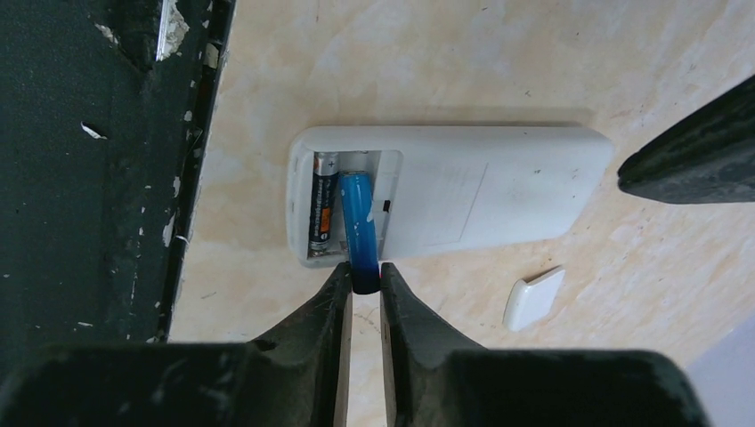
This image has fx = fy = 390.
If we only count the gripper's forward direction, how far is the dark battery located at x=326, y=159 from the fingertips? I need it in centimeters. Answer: approx. 1.1 cm
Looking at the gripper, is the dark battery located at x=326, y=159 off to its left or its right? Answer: left
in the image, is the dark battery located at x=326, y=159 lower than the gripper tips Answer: no
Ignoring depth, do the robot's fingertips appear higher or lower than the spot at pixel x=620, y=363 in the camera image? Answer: higher
